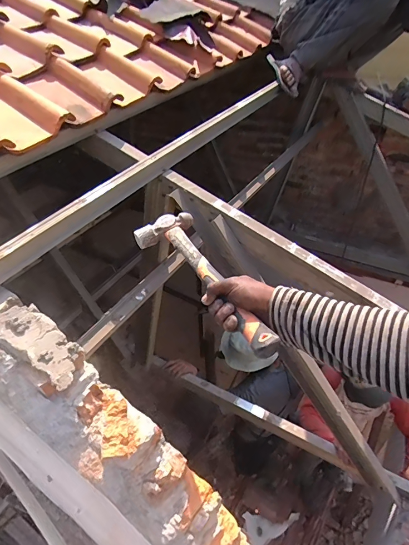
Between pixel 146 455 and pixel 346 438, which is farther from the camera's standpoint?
pixel 346 438

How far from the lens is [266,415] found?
4.541 ft

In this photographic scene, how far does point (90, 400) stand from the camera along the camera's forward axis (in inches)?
23.76

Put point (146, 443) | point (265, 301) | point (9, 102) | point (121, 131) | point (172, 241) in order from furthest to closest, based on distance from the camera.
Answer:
point (121, 131) → point (9, 102) → point (172, 241) → point (146, 443) → point (265, 301)

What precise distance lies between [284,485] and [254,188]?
198.2cm

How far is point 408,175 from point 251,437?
168.9 centimetres

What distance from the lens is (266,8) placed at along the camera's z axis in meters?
1.654

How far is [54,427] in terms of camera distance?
1.885ft

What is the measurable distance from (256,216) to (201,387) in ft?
3.994

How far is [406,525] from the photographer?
1544 mm

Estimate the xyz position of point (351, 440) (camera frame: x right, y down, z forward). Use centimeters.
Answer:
(46.7, 53.4, 110.9)

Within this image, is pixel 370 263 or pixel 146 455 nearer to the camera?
pixel 146 455

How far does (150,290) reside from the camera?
1.024 meters

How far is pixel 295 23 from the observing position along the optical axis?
1397 millimetres

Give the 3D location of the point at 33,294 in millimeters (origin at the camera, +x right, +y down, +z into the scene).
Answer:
(-924, 117, 1888)

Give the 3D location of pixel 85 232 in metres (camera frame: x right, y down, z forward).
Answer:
(-0.838, -0.282, 2.457)

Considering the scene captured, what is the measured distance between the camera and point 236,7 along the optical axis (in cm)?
162.6

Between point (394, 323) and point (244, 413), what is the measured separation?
3.744 feet

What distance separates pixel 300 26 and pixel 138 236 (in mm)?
1274

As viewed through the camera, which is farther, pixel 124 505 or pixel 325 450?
pixel 325 450

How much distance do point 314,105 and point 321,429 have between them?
1556 millimetres

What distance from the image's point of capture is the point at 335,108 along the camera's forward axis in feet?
5.846

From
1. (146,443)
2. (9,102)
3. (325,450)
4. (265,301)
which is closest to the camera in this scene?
(265,301)
